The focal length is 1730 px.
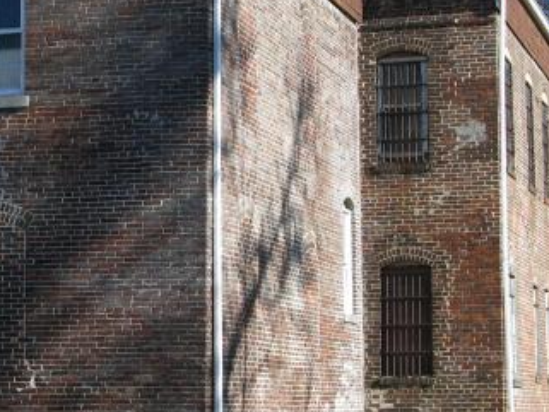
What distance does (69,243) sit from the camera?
69.7 feet

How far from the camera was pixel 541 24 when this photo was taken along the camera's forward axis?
33897mm

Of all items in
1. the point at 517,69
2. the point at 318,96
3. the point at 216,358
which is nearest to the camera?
the point at 216,358

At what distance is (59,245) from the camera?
21259 mm

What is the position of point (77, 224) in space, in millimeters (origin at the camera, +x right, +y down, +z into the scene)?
(-2416, 232, 21236)

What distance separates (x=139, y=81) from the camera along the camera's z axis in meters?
21.3

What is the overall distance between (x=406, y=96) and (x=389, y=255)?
2656mm

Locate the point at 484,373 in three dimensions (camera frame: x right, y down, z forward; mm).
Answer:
(3360, 2680, 28032)

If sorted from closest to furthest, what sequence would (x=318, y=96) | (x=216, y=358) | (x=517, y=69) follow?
(x=216, y=358) → (x=318, y=96) → (x=517, y=69)

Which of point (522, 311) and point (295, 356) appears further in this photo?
point (522, 311)

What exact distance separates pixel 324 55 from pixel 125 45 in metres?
5.84

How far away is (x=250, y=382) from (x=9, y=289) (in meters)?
3.31

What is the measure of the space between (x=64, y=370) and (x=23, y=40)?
4184 millimetres

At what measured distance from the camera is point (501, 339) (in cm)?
2807

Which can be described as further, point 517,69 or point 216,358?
point 517,69

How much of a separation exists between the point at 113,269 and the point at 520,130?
39.8 ft

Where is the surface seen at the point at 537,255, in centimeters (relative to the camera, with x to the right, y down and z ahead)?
(492, 93, 3281)

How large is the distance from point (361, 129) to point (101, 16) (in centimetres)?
818

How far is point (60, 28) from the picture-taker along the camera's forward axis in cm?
2154

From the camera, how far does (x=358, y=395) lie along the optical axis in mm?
27645

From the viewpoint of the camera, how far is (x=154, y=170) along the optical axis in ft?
69.3

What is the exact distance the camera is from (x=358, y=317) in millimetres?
27920
